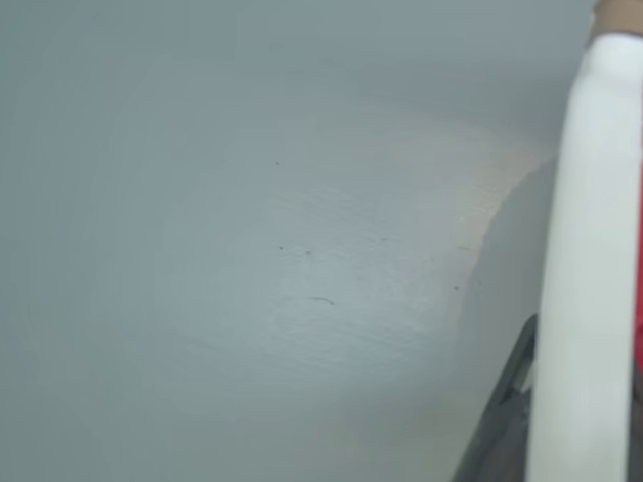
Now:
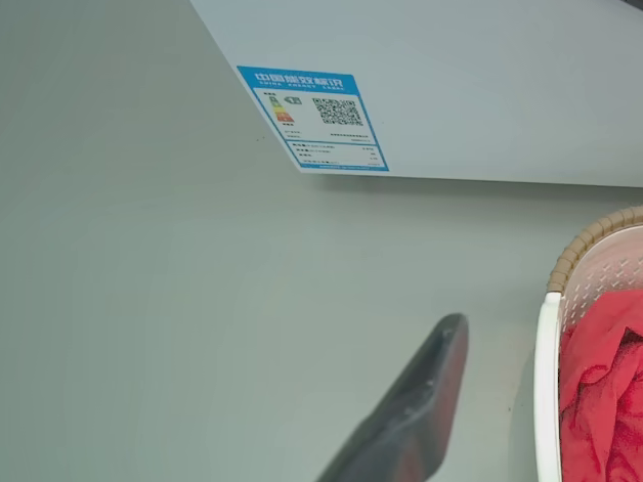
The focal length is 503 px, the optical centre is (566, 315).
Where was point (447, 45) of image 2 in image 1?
out of view
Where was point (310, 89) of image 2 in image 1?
out of view
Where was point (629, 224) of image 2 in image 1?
out of view
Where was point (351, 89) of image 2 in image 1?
out of view
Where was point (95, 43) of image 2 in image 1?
out of view
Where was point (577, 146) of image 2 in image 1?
out of view
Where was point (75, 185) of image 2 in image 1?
out of view
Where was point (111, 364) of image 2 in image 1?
out of view
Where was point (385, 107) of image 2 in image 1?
out of view
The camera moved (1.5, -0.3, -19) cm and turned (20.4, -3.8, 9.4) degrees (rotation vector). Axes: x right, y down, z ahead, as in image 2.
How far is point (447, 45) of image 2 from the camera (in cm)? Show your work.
Match in image 1: out of view, so can't triangulate
Estimated depth ≈ 29.4 cm
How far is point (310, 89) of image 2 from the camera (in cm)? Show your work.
Match in image 1: out of view, so can't triangulate
Estimated depth ≈ 32.0 cm
